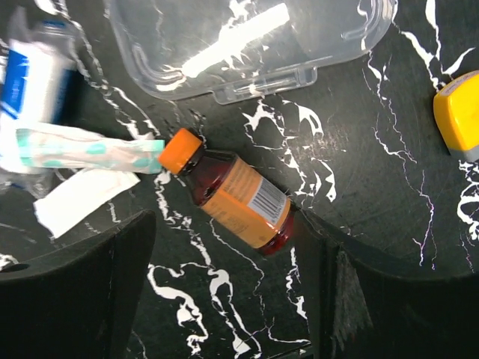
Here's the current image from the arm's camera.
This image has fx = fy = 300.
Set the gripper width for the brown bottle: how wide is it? 4.0 centimetres
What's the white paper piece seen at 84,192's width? 3.0 centimetres
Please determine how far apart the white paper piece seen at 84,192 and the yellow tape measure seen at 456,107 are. 26.5 centimetres
